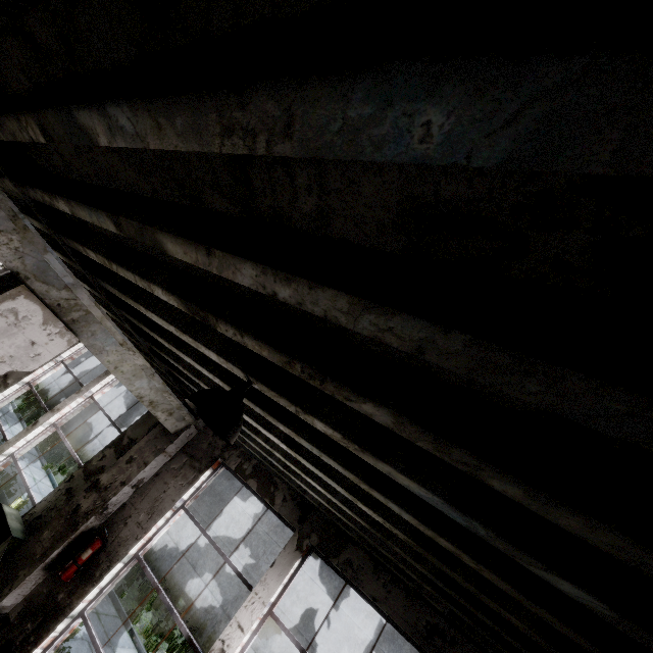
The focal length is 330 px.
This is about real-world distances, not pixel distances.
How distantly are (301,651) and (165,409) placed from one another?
3.55 meters

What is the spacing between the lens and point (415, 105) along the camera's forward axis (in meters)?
0.53

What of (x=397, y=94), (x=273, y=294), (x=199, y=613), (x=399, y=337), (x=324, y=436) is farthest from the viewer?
(x=199, y=613)

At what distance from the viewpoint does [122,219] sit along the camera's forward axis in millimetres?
1840

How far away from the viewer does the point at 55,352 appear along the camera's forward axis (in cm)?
368

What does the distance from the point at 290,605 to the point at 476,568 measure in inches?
525

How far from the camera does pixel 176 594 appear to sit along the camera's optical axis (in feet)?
41.1

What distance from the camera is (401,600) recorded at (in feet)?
11.9

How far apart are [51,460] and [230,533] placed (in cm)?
827

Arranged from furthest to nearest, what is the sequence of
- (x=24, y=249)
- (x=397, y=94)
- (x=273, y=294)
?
(x=24, y=249) → (x=273, y=294) → (x=397, y=94)

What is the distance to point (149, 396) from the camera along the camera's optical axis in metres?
4.86

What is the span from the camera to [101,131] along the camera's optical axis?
1.31 metres

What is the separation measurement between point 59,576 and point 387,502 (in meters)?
5.18

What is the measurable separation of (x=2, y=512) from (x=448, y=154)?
7407mm

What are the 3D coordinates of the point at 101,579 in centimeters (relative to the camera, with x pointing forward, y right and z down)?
(431, -297, 334)

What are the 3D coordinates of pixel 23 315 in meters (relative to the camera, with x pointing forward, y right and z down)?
(3.36, -3.12, -0.11)

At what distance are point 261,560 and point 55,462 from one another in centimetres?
929

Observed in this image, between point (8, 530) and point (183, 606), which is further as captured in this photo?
point (183, 606)

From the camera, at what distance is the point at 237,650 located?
11.8ft

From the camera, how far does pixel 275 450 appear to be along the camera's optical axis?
11.4ft

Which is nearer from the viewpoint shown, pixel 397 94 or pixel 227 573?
pixel 397 94

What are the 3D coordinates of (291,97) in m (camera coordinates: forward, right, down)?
(0.67, -0.07, -0.47)

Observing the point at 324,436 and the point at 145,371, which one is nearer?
the point at 324,436
